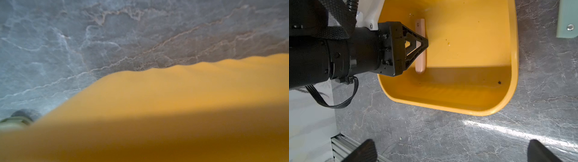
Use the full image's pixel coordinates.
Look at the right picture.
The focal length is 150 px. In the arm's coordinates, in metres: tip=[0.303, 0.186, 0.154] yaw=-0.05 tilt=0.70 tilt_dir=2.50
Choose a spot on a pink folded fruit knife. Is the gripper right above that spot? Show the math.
Pink folded fruit knife: pixel (420, 65)
Spot straight below the gripper: (495, 106)
Offset right in the picture: about -0.165 m
Offset up in the picture: about 0.023 m
Picture right, in the arm's axes = (cos(yaw), sin(yaw)) = (cos(-0.05), sin(-0.05)) = (0.999, -0.050)
Picture up, in the arm's axes = (-sin(yaw), cos(yaw)) = (0.050, 0.999)
Move = offset right * picture right + offset up * picture up = -0.165 * (0.999, -0.050) + 0.023 * (0.050, 0.999) = (-0.164, 0.031) m
New position = tip + move = (0.303, 0.186) + (-0.164, 0.031) = (0.139, 0.217) m
Length of the move = sqrt((-0.164)^2 + 0.031^2) = 0.167 m
Lined up (within 0.02 m)? 0.167 >= 0.02, so no
